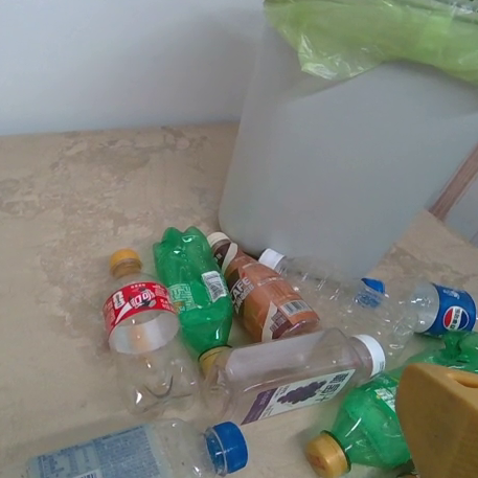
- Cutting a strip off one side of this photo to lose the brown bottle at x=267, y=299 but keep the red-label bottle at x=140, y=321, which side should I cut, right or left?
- right
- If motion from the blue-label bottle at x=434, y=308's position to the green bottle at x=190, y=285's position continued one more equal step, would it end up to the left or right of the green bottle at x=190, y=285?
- left
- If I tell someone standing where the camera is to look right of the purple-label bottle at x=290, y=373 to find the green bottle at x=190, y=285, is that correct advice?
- no
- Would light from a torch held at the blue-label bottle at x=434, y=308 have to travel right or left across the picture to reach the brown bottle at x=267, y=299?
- left
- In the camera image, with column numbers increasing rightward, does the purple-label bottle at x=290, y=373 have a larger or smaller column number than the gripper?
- larger
